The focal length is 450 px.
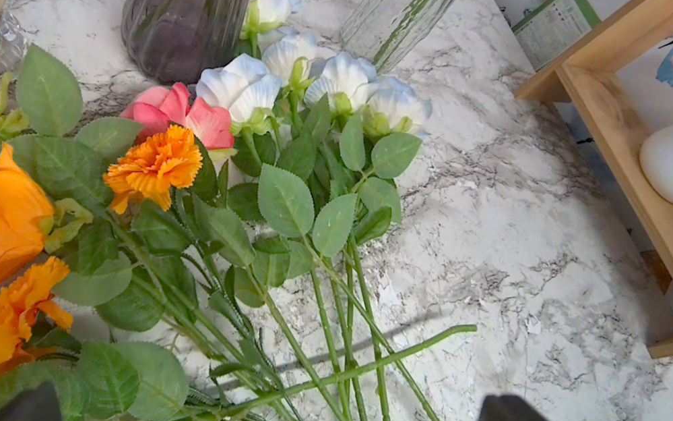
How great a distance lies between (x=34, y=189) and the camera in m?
0.24

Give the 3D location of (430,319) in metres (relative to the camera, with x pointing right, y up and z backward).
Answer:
(0.082, -0.091, -0.451)

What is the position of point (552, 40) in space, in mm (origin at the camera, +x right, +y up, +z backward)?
(367, 280, -829)

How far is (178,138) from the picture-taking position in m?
0.27

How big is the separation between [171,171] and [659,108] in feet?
2.46

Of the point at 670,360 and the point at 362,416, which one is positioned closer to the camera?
the point at 362,416

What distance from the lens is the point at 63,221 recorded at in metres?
0.26

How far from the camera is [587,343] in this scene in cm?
56.0

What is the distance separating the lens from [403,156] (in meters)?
0.44

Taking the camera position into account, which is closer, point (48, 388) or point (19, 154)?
point (48, 388)

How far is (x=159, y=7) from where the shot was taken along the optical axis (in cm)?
32.4

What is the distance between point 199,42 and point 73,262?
18.8 centimetres

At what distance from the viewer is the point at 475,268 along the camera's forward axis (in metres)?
0.51

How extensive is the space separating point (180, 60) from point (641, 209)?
56.0 cm

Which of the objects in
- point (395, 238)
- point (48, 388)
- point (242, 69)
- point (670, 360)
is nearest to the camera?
point (48, 388)

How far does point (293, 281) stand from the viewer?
0.39 m

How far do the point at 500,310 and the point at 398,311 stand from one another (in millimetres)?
131

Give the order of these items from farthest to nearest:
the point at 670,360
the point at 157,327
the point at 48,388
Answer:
1. the point at 670,360
2. the point at 157,327
3. the point at 48,388

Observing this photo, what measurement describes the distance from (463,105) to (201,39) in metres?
0.39

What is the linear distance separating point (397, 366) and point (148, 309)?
0.21 metres

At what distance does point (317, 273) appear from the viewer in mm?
401

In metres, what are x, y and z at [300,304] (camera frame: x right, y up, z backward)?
(-0.033, -0.070, -0.380)

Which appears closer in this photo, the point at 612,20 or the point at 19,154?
the point at 19,154
